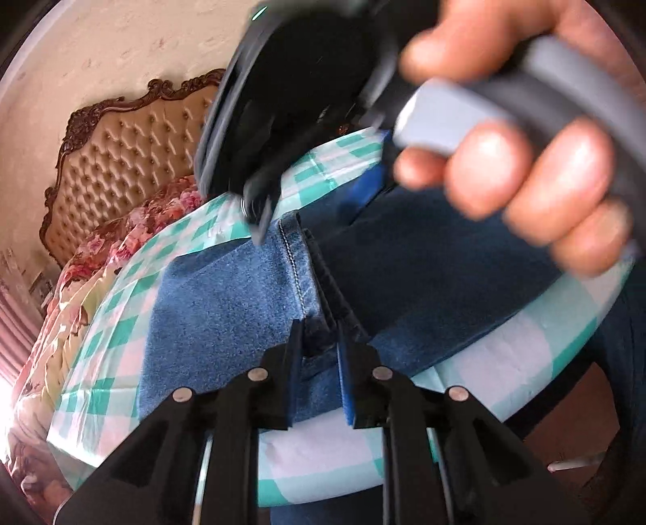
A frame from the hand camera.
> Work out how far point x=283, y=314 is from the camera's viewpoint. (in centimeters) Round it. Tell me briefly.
Point x=283, y=314 lies at roughly 14 cm from the camera.
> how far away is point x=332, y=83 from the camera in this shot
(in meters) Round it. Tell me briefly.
From the lens, point x=332, y=83 is about 0.06 m away.
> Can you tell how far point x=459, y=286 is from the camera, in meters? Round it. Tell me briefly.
In camera coordinates, point x=459, y=286 has a depth of 0.13 m.
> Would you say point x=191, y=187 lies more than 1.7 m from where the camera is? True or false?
False.
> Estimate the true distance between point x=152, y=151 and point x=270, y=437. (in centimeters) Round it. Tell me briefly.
The direct distance between point x=152, y=151 and point x=270, y=437 works out to 161 cm.
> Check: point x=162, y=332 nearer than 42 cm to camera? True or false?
True.
